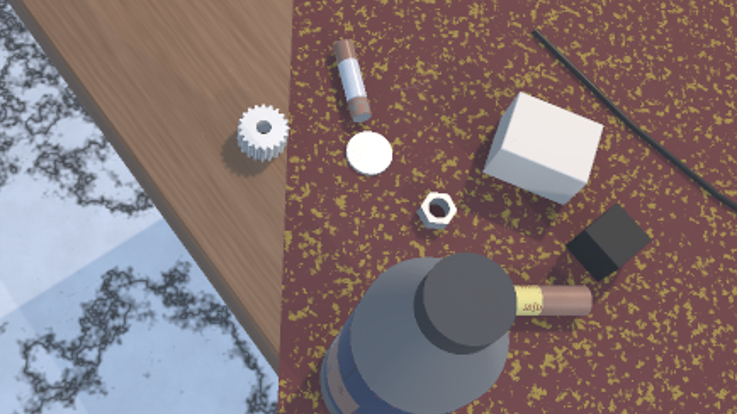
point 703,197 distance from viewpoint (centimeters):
47.0
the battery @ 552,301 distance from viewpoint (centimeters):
41.6
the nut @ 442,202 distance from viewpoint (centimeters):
43.5
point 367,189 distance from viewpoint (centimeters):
43.6
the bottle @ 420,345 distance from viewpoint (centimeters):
28.0
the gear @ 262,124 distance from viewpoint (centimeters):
42.9
